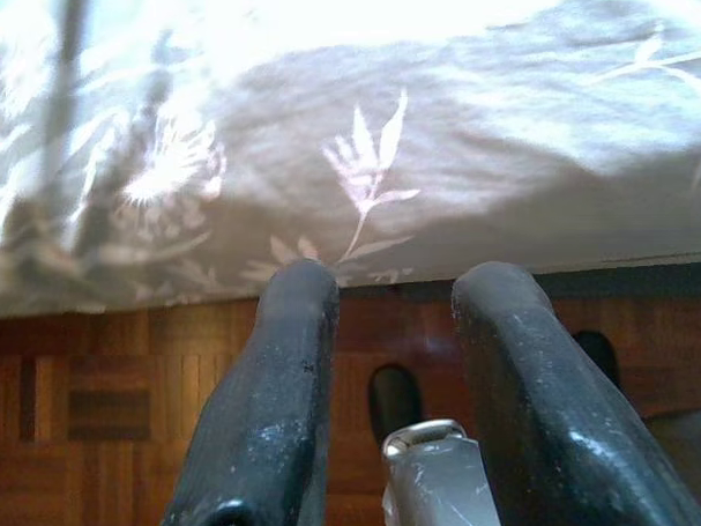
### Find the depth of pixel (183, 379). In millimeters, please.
713 mm

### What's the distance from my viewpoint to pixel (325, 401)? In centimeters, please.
7.1 cm

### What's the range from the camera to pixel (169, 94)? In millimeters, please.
278 mm

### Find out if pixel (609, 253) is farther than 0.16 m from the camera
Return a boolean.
True

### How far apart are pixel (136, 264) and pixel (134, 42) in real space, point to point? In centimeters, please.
13.5 cm

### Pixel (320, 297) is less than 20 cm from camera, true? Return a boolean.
True

